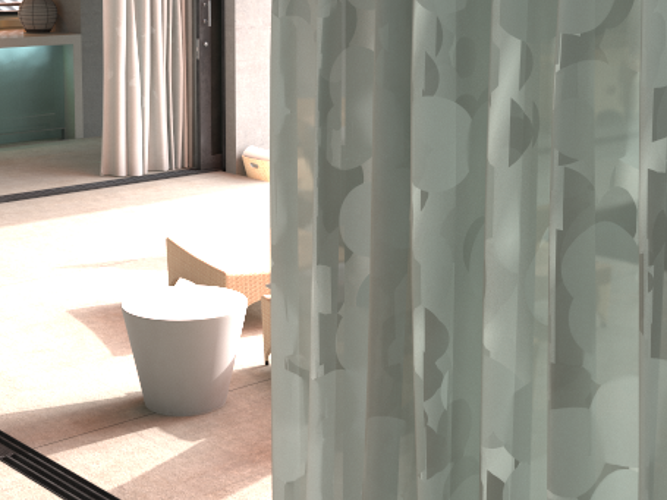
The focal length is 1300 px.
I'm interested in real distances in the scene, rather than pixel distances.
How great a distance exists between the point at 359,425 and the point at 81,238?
5.28 meters

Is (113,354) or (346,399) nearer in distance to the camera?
(346,399)

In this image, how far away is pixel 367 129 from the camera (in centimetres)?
258

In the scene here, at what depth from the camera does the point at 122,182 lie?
928cm

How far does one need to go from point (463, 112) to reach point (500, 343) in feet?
1.33

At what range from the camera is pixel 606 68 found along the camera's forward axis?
2.05 metres

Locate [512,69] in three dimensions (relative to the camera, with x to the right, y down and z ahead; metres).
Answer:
(0.30, -0.30, 2.14)

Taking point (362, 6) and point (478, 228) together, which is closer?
point (478, 228)

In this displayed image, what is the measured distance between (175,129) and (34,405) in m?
4.94

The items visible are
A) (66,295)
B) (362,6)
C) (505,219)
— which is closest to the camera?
(505,219)

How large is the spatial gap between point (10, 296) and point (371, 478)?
4283mm

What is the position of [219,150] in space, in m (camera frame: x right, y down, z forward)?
(-0.87, -0.76, 9.84)

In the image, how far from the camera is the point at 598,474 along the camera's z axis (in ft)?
7.31

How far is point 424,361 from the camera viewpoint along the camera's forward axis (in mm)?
2359

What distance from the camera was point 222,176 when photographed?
9.62 metres

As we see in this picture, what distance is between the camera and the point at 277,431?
2.78m

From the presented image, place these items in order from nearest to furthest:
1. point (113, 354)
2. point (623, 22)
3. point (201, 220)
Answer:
1. point (623, 22)
2. point (113, 354)
3. point (201, 220)

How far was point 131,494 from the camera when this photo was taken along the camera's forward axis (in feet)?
14.0

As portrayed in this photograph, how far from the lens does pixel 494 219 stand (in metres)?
2.21

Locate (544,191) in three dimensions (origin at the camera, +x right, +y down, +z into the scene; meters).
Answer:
(0.36, -0.10, 2.21)

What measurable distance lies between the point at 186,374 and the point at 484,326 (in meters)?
2.72

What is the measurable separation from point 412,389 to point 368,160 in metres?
0.46

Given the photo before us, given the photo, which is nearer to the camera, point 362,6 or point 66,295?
point 362,6
